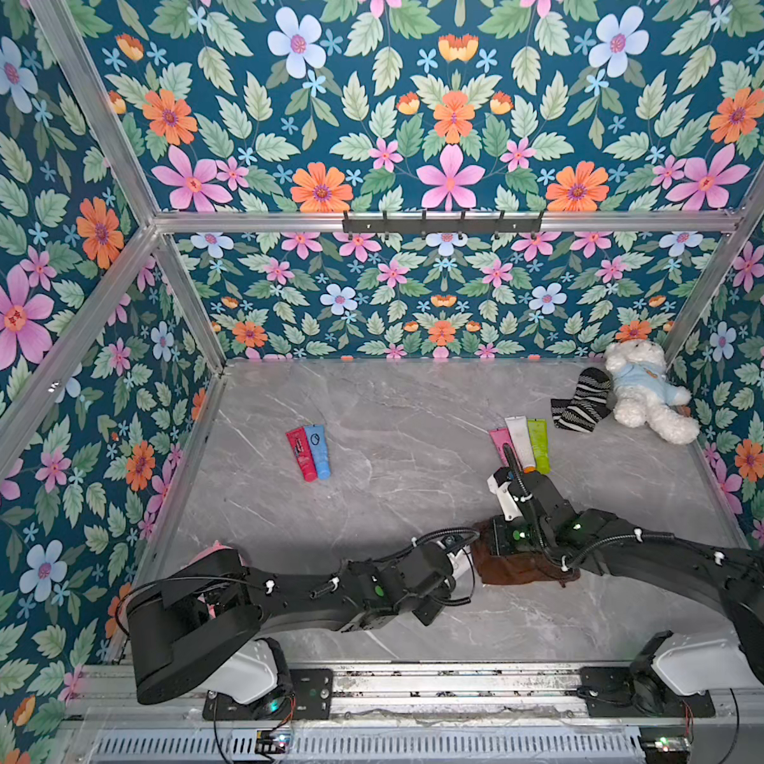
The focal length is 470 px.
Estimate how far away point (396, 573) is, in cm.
66.4
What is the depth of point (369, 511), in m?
0.963
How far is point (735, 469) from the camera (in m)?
1.000
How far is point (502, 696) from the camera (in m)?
0.757
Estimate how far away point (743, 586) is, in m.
0.449
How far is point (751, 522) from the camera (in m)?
0.954
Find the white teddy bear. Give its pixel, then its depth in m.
(645, 395), 1.046 m
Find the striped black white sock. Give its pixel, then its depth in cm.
(594, 399), 111.8 cm
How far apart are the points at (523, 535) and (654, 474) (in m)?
0.439
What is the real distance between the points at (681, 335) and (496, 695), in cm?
91.9
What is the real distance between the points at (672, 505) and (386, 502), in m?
0.599
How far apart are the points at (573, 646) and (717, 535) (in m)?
0.389
